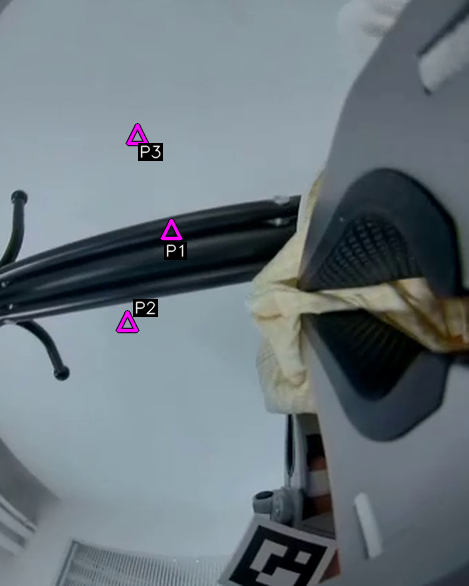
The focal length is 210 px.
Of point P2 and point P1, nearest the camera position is point P1.
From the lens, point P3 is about seventeen inches away.
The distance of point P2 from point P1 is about twenty-one inches.
